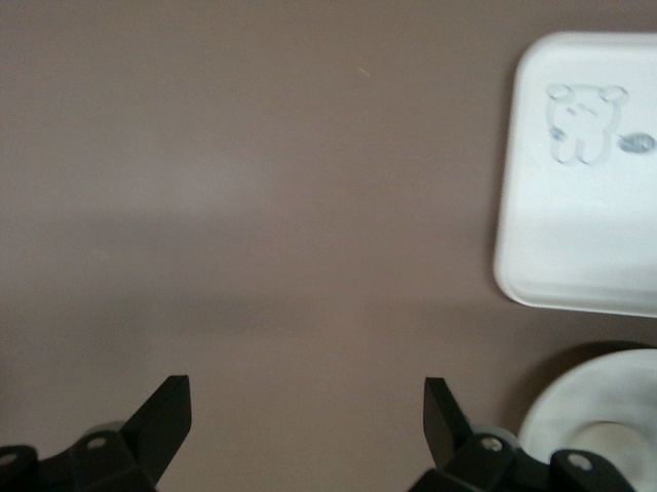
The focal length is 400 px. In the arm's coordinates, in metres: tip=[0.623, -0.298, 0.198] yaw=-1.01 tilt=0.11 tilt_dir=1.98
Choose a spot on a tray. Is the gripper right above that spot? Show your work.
Tray: at (576, 248)
Going straight down, the gripper lands at: (344, 302)
Offset right in the image ≈ 0.195 m
Offset up in the image ≈ 0.047 m
Image right, in the arm's axes = (cos(yaw), sin(yaw)) = (cos(-1.01), sin(-1.01)) = (0.532, -0.847)
Image up, in the arm's axes = (-sin(yaw), cos(yaw)) = (0.847, 0.532)
Move = offset right × image right + offset up × image up = 0.195 × (0.532, -0.847) + 0.047 × (0.847, 0.532) = (0.144, -0.140) m
New position = tip + move = (0.623, -0.298) + (0.144, -0.140) = (0.767, -0.438) m
Distance to move = √(0.144² + (-0.140)²) = 0.201 m
Lined up (within 0.02 m)? 0.201 ≥ 0.02, so no
